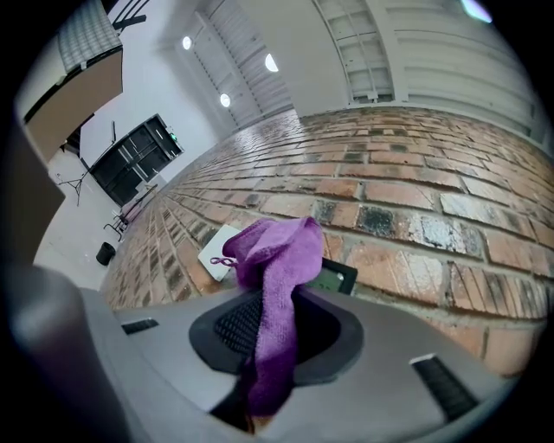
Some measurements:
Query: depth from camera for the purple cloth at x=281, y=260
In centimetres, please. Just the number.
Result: 9.6
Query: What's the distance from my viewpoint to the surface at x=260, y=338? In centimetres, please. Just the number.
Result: 7.6
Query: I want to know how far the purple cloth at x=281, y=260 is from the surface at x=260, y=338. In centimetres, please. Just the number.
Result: 6.3
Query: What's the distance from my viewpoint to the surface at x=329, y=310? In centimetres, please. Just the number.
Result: 6.3
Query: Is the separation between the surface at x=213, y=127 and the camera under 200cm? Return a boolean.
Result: False
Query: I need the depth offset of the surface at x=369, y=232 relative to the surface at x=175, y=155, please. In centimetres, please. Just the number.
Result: -387.9
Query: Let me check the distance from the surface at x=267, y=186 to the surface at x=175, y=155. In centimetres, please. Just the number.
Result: 590.4
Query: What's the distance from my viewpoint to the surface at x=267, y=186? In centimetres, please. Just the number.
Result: 31.9
